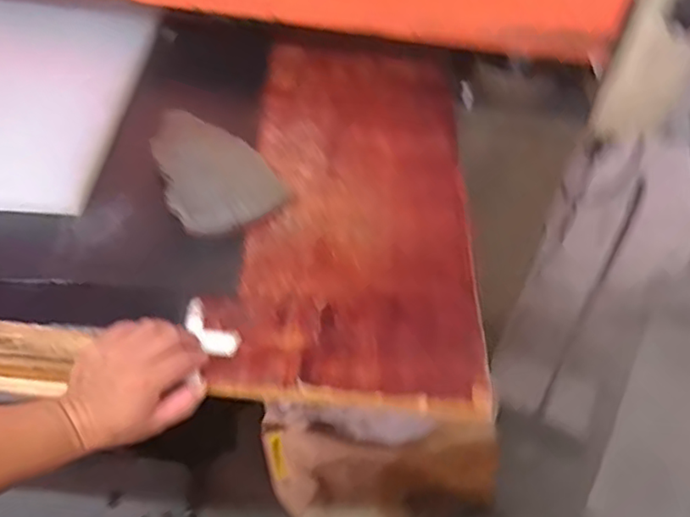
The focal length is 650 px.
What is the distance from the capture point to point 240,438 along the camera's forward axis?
5.274ft

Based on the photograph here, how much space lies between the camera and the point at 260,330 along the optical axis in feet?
2.009

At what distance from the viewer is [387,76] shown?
942 millimetres

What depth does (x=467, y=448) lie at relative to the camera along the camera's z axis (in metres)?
1.389

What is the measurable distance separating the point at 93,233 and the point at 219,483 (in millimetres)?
1124

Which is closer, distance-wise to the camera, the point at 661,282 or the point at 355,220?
the point at 355,220

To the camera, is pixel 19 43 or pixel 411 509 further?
pixel 411 509

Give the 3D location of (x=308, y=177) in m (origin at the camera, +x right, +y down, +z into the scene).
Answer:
(-0.042, -0.094, 0.751)

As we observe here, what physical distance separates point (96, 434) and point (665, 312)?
1735 millimetres

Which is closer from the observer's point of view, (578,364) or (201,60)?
(201,60)

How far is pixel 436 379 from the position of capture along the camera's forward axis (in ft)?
1.861

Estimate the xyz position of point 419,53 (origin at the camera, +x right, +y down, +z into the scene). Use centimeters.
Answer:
(11.5, -31.7, 99.9)

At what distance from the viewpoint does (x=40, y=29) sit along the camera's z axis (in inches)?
40.62

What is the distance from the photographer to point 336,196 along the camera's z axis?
2.466ft

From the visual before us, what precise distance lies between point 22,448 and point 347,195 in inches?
17.08

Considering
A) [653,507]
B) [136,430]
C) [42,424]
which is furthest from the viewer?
[653,507]

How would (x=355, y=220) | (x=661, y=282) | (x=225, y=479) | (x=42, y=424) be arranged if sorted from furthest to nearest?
(x=661, y=282), (x=225, y=479), (x=355, y=220), (x=42, y=424)

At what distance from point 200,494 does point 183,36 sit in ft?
3.712

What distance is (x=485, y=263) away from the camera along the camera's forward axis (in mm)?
1142

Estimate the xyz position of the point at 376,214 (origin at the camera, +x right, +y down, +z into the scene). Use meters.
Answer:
(0.036, -0.051, 0.740)

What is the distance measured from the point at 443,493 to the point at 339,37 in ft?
3.161

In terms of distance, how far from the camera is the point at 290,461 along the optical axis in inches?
52.71

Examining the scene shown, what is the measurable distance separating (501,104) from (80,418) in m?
0.761
